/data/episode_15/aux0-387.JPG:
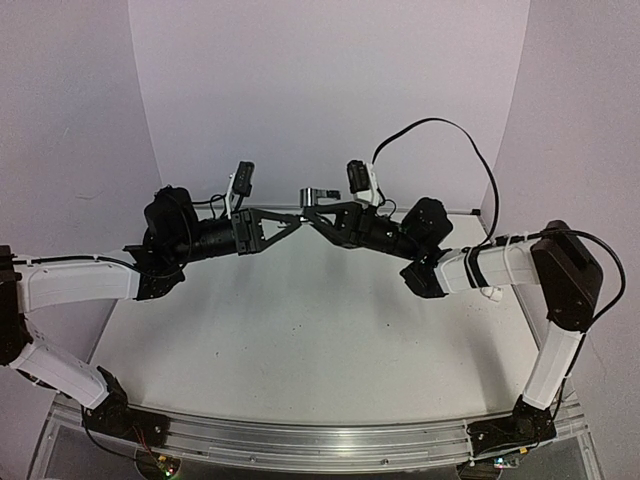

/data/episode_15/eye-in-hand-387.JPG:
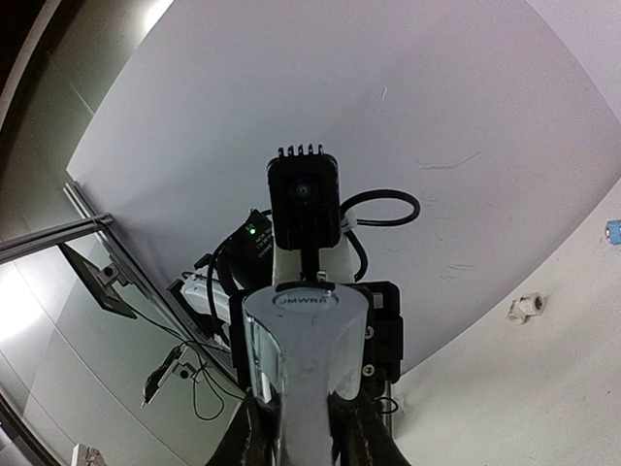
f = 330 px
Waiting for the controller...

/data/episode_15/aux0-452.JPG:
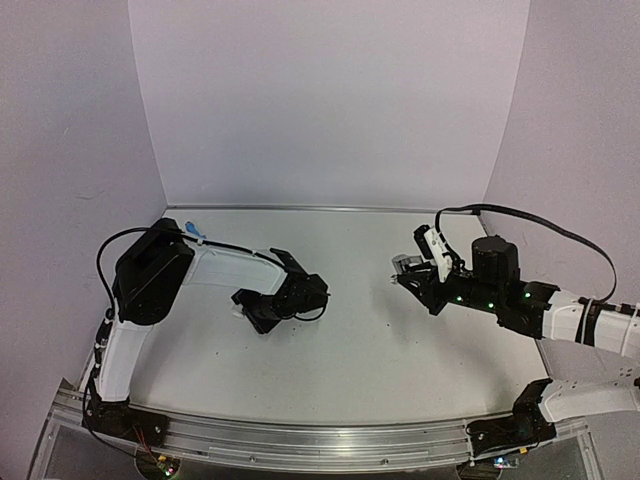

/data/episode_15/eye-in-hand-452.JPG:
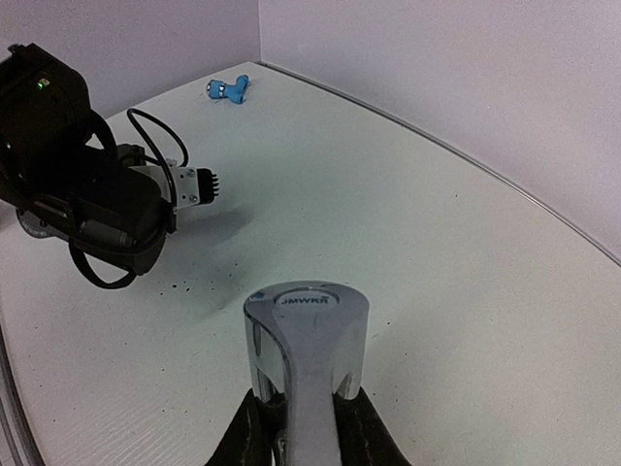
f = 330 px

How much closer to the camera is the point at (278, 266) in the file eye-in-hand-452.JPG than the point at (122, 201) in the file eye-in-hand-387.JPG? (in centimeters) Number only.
38
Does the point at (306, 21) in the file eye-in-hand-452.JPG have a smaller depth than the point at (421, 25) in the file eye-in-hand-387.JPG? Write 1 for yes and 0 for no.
0
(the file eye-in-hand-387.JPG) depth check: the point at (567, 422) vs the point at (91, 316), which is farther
point at (91, 316)
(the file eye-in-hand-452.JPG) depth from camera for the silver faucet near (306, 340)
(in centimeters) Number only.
7
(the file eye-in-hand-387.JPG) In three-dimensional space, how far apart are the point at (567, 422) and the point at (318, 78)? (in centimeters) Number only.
67
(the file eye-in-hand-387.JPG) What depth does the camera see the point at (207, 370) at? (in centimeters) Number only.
84
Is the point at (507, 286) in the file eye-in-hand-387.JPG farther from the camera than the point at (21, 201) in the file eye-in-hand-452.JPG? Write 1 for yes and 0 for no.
1
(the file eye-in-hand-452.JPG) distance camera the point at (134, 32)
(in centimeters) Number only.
56
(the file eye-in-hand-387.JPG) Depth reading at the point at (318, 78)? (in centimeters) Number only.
59
